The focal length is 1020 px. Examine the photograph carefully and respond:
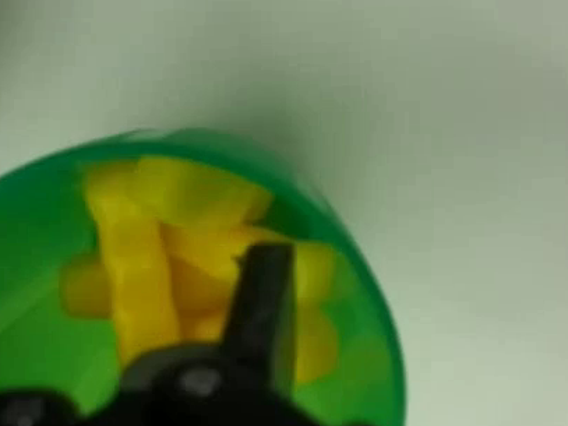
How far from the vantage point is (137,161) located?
176 millimetres

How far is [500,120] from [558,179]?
0.062 feet

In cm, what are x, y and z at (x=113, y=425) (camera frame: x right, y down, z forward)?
(-1.9, 2.4, 11.9)

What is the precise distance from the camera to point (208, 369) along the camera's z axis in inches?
4.73

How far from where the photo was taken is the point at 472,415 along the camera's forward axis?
240mm

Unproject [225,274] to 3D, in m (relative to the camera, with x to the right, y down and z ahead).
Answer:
(-0.010, 0.010, 0.179)

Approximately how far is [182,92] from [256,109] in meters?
0.016

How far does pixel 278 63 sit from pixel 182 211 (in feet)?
0.184

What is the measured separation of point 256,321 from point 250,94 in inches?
3.80

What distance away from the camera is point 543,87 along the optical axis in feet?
0.714

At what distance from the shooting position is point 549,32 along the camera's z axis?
21.4 cm

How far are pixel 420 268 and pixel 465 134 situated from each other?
3.2cm

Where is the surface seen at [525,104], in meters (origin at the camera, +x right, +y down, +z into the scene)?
(0.053, -0.024, 0.219)

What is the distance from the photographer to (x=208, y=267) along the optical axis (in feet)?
0.584

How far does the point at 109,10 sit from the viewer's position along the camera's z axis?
0.716ft

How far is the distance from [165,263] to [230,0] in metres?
0.067

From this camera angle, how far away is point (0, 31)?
221 mm

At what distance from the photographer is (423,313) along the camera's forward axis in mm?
233
